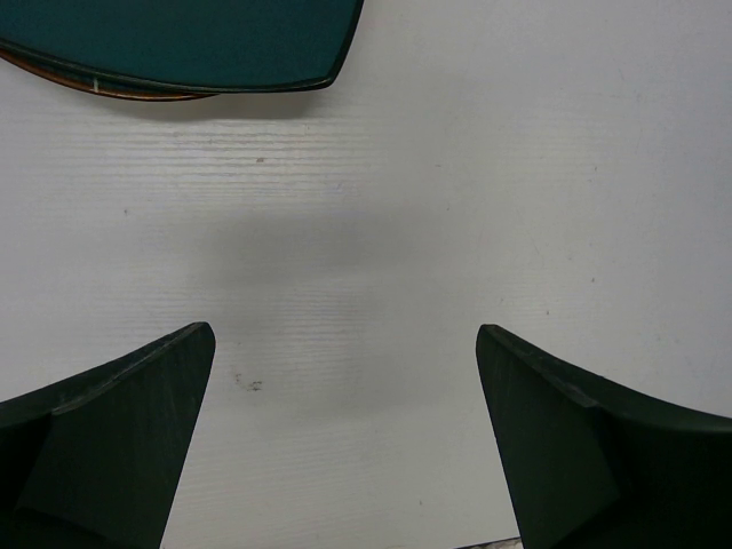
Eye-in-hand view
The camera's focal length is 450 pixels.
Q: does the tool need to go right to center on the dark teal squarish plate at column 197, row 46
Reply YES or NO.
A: NO
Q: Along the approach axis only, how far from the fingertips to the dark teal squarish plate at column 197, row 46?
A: 113mm
